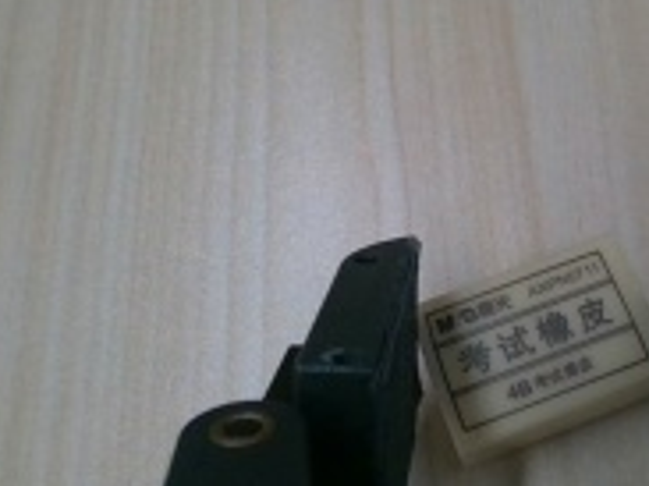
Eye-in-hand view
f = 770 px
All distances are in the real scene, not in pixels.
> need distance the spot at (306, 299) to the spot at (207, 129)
Best guess: 3.9cm.
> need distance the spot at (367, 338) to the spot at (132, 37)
Best guess: 10.4cm.
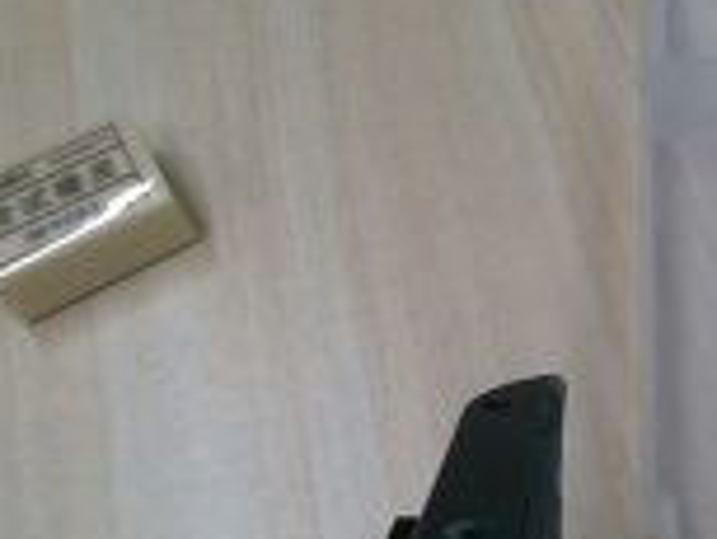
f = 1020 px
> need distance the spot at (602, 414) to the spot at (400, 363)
Best guess: 3.4cm.
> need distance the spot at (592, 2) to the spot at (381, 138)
Best guess: 5.0cm.
